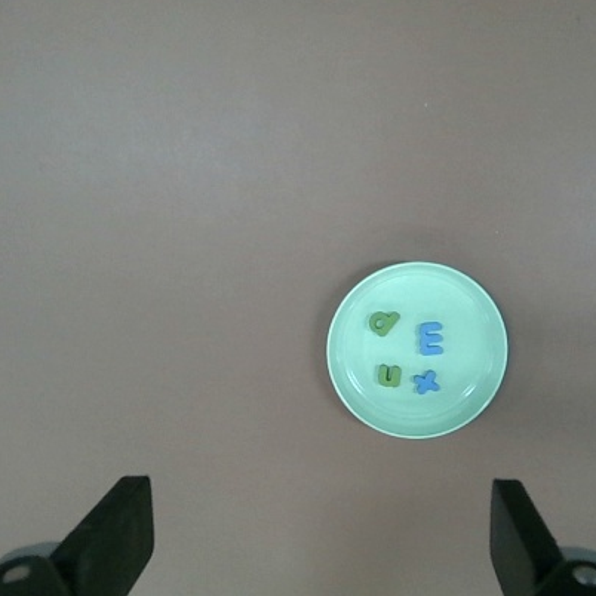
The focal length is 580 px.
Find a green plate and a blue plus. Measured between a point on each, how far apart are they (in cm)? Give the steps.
Green plate: pixel (417, 340), depth ≈ 65.8 cm
Blue plus: pixel (423, 380), depth ≈ 65.9 cm
Difference in the image plane ≈ 4.7 cm
Depth difference = 65.9 - 65.8 = 0.1 cm
Straight-line distance = √(difference in the image plane² + depth difference²) = √(4.7² + 0.1²) = 4.7 cm
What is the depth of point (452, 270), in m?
0.626
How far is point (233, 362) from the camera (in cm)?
66.6
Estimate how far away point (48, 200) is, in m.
0.641
